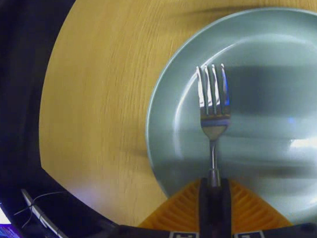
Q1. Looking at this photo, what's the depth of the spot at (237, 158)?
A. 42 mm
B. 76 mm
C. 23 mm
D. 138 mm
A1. D. 138 mm

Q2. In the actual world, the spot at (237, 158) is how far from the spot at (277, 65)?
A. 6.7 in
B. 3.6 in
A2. B. 3.6 in

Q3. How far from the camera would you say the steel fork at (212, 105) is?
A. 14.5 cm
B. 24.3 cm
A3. A. 14.5 cm

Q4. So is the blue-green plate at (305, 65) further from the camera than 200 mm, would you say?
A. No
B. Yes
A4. A. No

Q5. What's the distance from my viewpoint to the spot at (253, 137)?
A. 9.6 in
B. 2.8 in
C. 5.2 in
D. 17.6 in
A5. C. 5.2 in

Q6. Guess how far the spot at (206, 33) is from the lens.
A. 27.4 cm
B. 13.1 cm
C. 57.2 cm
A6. B. 13.1 cm

